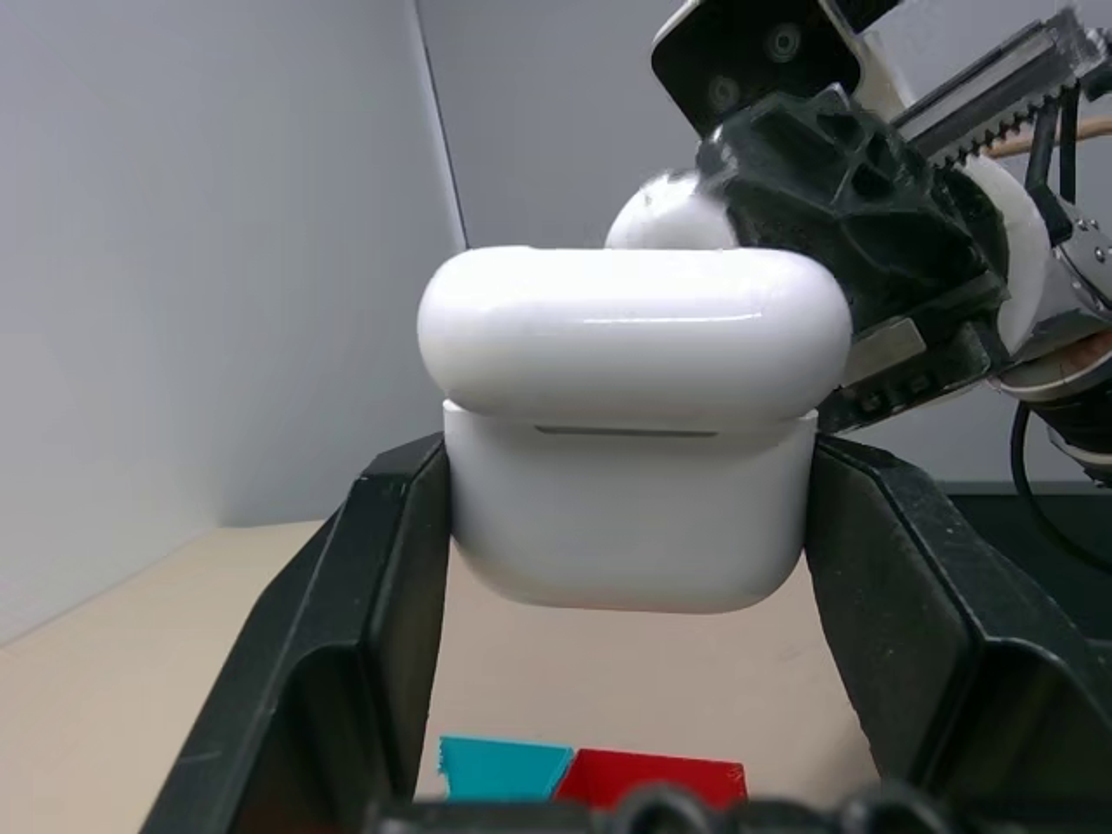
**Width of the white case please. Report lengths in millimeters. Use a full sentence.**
The white case is roughly 48 millimetres across.

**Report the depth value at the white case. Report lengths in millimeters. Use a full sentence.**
The range from the camera to the white case is 87 millimetres.

